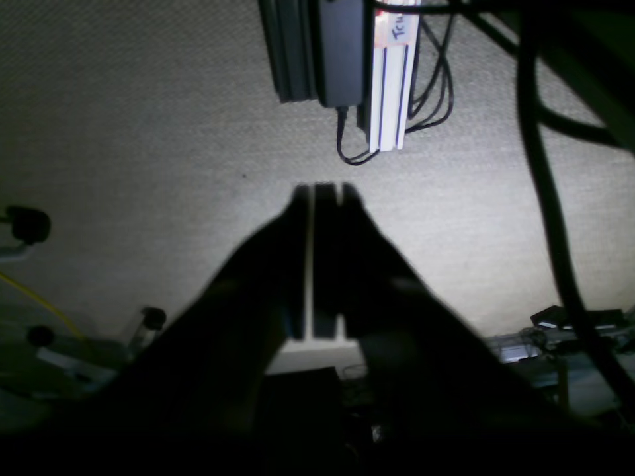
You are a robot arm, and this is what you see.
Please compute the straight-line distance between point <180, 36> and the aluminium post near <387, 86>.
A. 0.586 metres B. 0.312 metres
B
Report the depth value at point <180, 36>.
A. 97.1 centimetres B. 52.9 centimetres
B
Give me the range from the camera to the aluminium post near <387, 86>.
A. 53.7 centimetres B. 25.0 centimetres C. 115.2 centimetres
A
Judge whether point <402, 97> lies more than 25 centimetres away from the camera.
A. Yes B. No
A
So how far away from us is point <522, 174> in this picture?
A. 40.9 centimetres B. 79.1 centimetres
B
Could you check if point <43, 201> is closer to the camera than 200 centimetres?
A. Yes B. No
A
